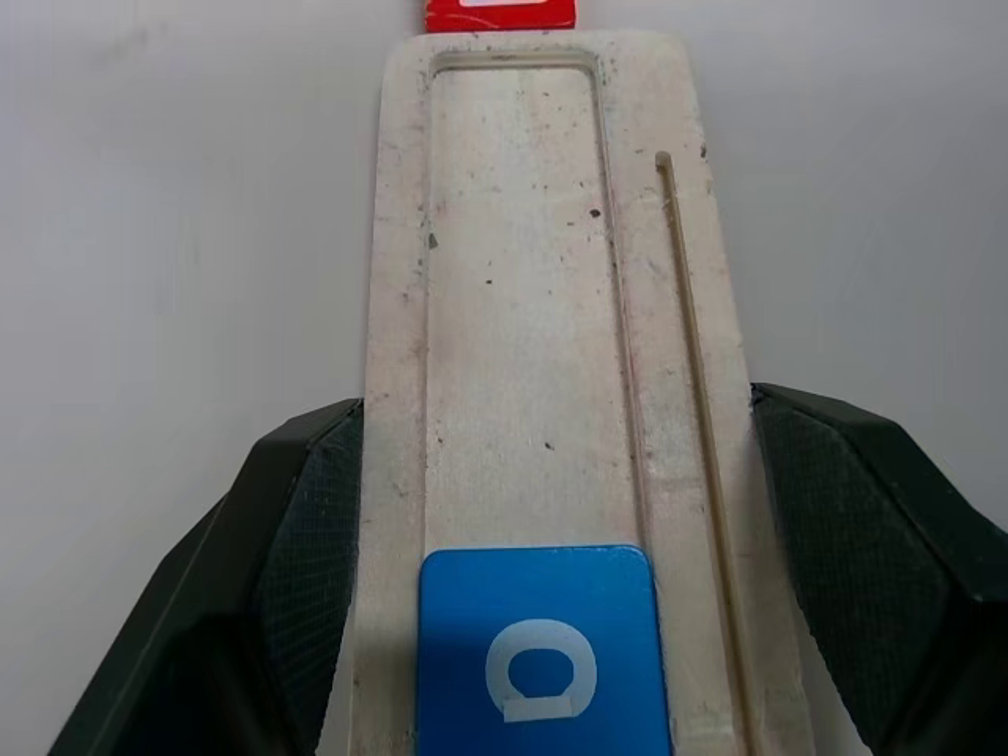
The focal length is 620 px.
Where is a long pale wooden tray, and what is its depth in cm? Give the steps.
Pixel: (558, 385)
Edge pixels: (366, 394), (747, 394)
Size in pixels = 747 - 366 = 381 px
Physical size ≈ 6.2 cm
Distance = focal length × physical size / size in pixels = 620 × 6.2 / 381 = 10.1 cm
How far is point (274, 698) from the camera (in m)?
0.063
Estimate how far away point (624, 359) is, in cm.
10.4
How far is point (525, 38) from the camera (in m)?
0.124
